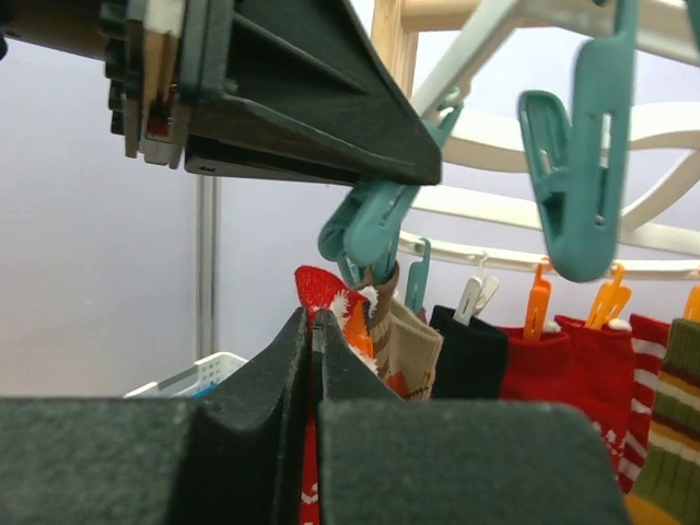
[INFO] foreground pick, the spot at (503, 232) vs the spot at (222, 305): the spot at (503, 232)
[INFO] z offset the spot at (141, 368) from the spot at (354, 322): 23 in
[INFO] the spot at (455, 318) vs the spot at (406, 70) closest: the spot at (406, 70)
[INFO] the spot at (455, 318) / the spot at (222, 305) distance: 20 in
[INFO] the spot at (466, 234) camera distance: 23 in
